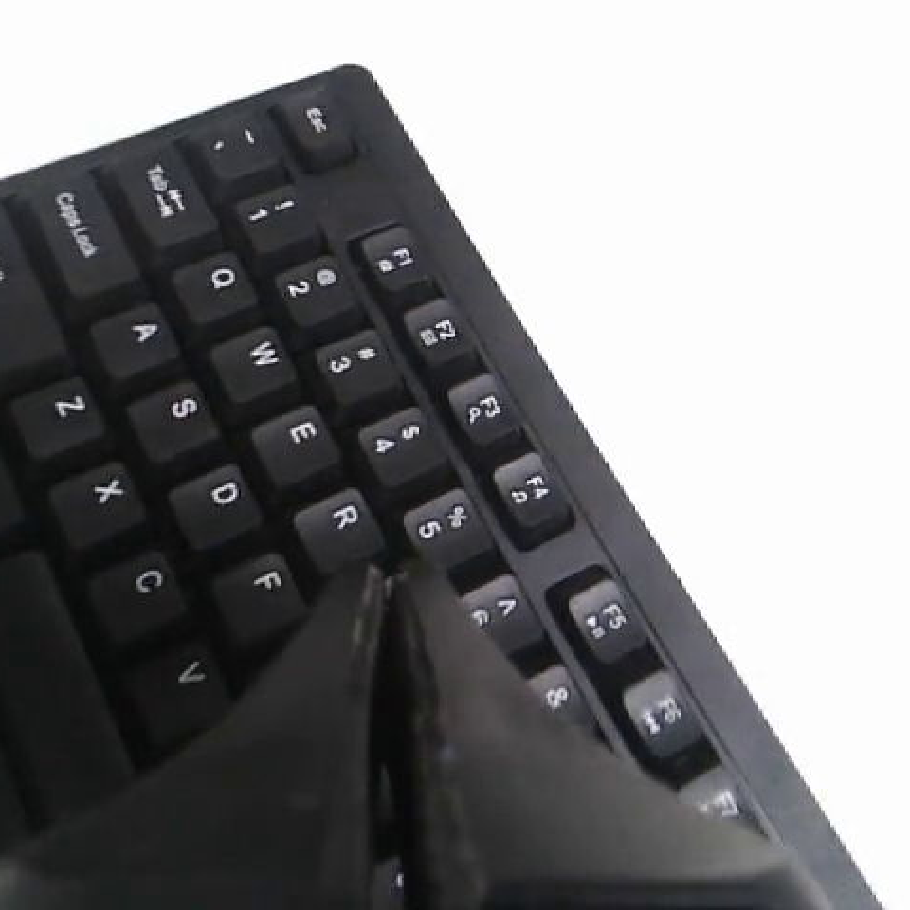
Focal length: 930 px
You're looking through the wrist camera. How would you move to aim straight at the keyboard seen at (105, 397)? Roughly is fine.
Left: 2 inches, then up: 1 inch
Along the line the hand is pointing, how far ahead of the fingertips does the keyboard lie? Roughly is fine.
Approx. 3 inches
